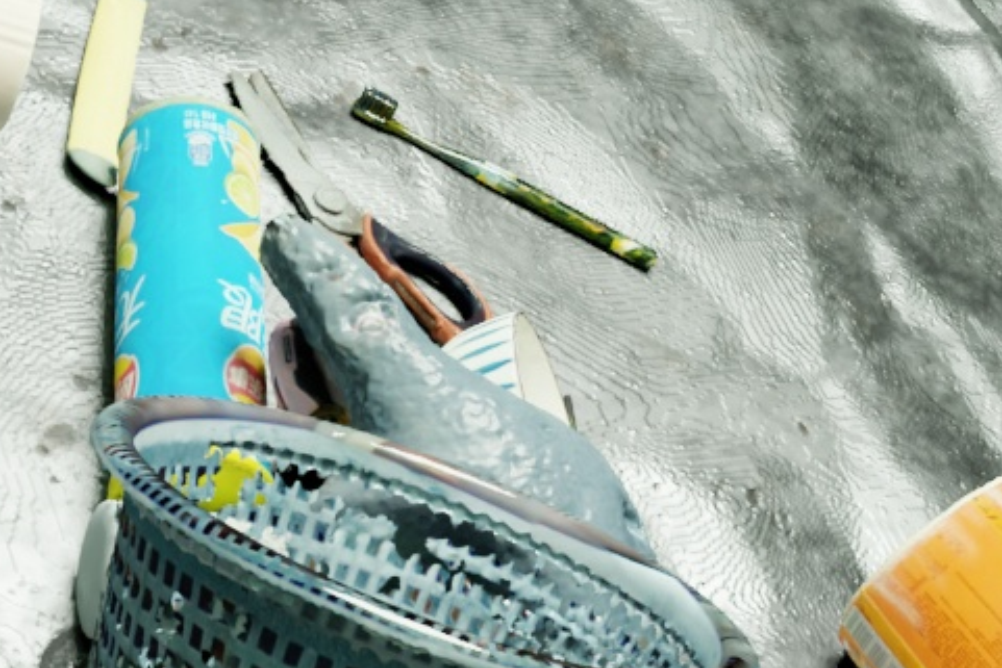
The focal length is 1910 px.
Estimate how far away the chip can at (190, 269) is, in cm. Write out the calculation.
Edges: (190, 100), (190, 396)
True size across the view ≈ 13.3 cm
Apparent size = 396 − 100 = 296 px
Distance from the camera = focal length × true size ÷ apparent size = 1910 × 13.3 ÷ 296 = 85.8 cm
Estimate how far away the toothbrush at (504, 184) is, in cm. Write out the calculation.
Edges: (357, 98), (655, 258)
True size across the view ≈ 18.3 cm
Apparent size = √((655 − 357)² + (258 − 98)²) = 338 px
Distance from the camera = focal length × true size ÷ apparent size = 1910 × 18.3 ÷ 338 = 103.4 cm
